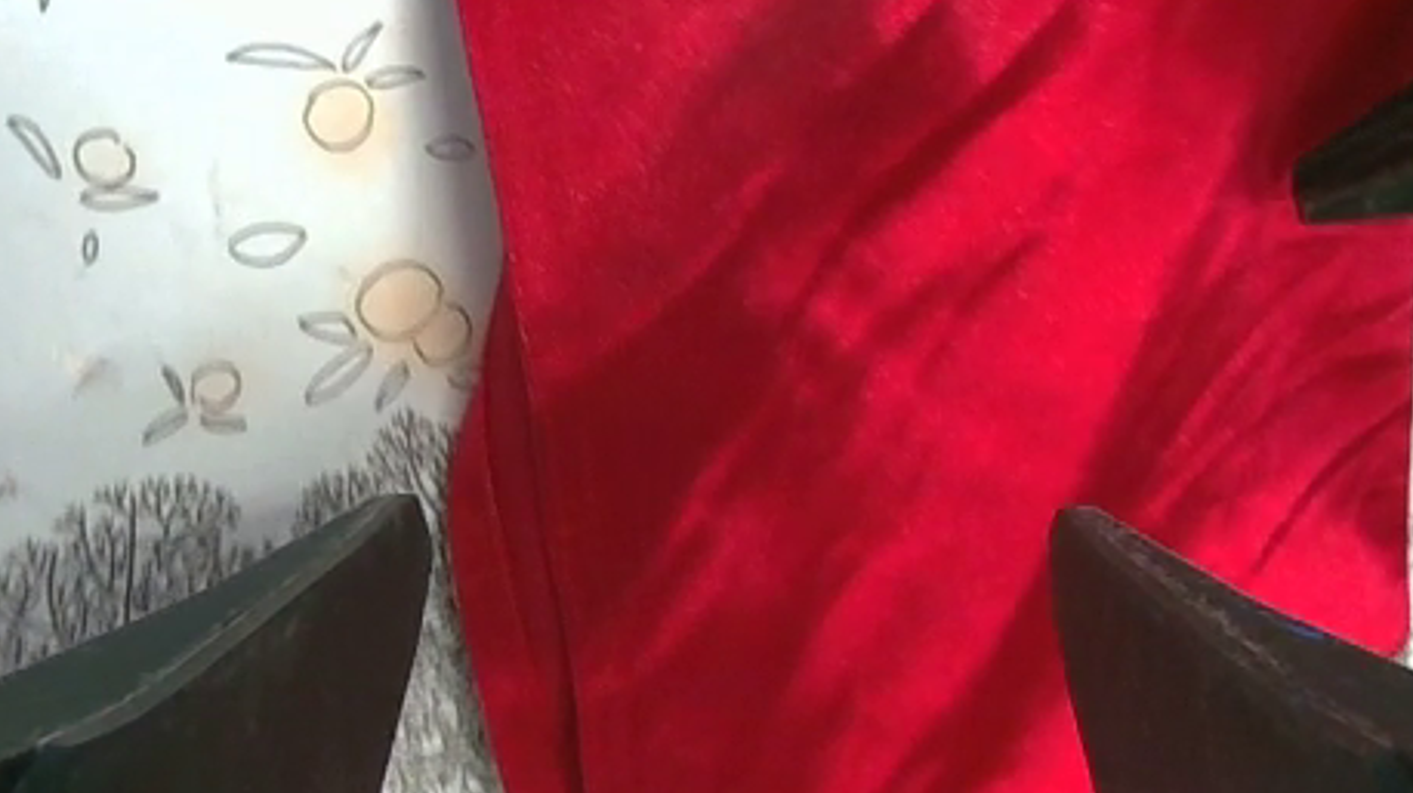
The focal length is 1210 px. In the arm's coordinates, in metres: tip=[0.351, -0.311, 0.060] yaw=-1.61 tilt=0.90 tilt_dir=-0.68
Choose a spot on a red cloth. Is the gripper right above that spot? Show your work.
Red cloth: at (914, 20)
Going straight down, the gripper lands at: (608, 477)
Gap right in the picture ≈ 0.053 m
Gap up in the picture ≈ 0.065 m
Picture right, in the arm's axes = (cos(yaw), sin(yaw)) = (cos(-1.61), sin(-1.61)) = (-0.039, -0.999)
Picture up, in the arm's axes = (-sin(yaw), cos(yaw)) = (0.999, -0.039)
Move = gap right * picture right + gap up * picture up = 0.053 * (-0.039, -0.999) + 0.065 * (0.999, -0.039) = (0.063, -0.055) m
New position = tip + move = (0.351, -0.311) + (0.063, -0.055) = (0.414, -0.366) m
Length of the move = sqrt(0.063^2 + (-0.055)^2) = 0.084 m
Lined up (within 0.02 m)? 0.084 >= 0.02, so no
